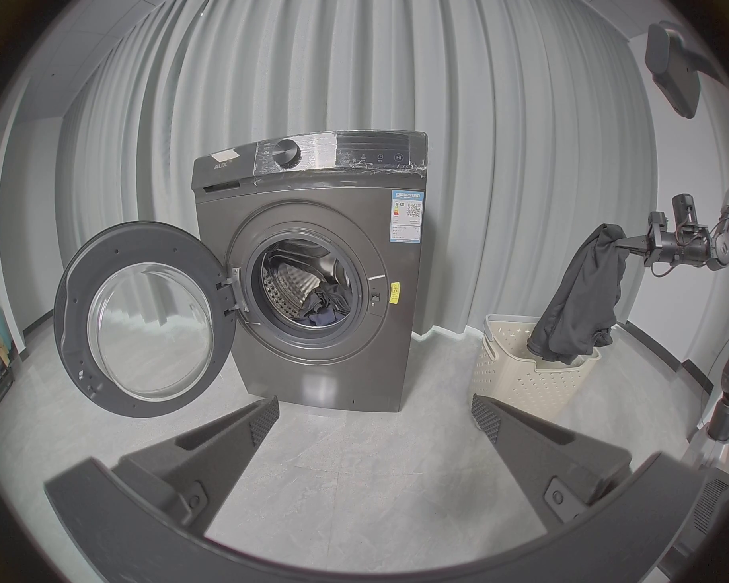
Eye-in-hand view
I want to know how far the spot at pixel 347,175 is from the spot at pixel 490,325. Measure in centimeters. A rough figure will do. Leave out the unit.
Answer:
59
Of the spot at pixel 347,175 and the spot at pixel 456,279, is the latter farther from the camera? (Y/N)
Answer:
Y
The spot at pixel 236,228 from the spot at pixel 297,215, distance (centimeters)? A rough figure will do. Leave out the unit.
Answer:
17
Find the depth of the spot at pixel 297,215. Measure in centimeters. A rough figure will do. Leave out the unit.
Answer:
45
